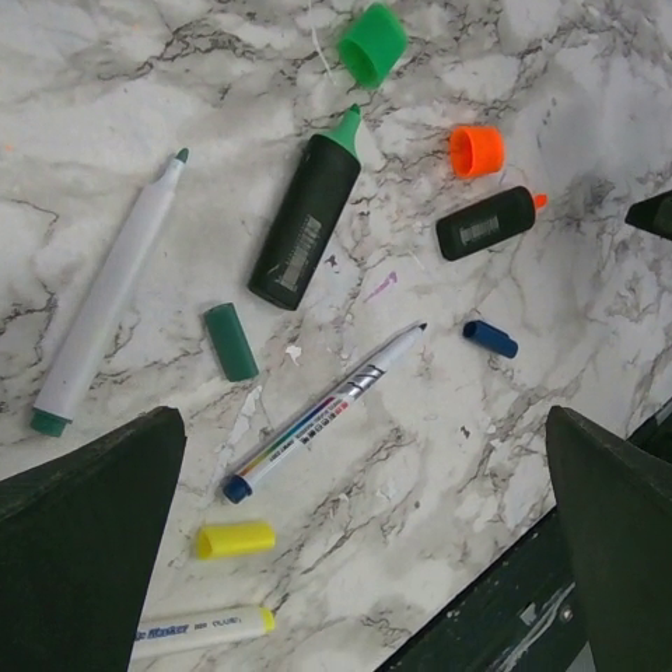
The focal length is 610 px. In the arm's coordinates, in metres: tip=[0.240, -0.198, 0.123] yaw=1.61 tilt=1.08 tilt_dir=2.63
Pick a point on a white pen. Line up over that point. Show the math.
White pen: pixel (95, 322)
Where the gripper would land: (163, 389)
Offset right in the picture ≈ -0.026 m
Offset up in the picture ≈ 0.025 m
Picture right, in the arm's axes = (cos(yaw), sin(yaw)) = (cos(1.61), sin(1.61)) = (-0.039, 0.999)
Picture up, in the arm's axes = (-sin(yaw), cos(yaw)) = (-0.999, -0.039)
Move = offset right × picture right + offset up × picture up = -0.026 × (-0.039, 0.999) + 0.025 × (-0.999, -0.039) = (-0.024, -0.027) m
Target = tip + move = (0.240, -0.198) + (-0.024, -0.027) = (0.216, -0.225) m
Length of the move = √((-0.024)² + (-0.027)²) = 0.036 m
Lined up already (within 0.02 m)? 0.036 ≥ 0.02, so no
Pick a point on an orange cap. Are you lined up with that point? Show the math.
Orange cap: pixel (475, 143)
Where the gripper would land: (163, 389)
Offset right in the picture ≈ 0.167 m
Offset up in the picture ≈ 0.124 m
Picture right, in the arm's axes = (cos(yaw), sin(yaw)) = (cos(1.61), sin(1.61)) = (-0.039, 0.999)
Picture up, in the arm's axes = (-sin(yaw), cos(yaw)) = (-0.999, -0.039)
Move = offset right × picture right + offset up × picture up = 0.167 × (-0.039, 0.999) + 0.124 × (-0.999, -0.039) = (-0.130, 0.162) m
Target = tip + move = (0.240, -0.198) + (-0.130, 0.162) = (0.110, -0.036) m
Length of the move = √((-0.130)² + 0.162²) = 0.208 m
Lined up (within 0.02 m)? 0.208 ≥ 0.02, so no
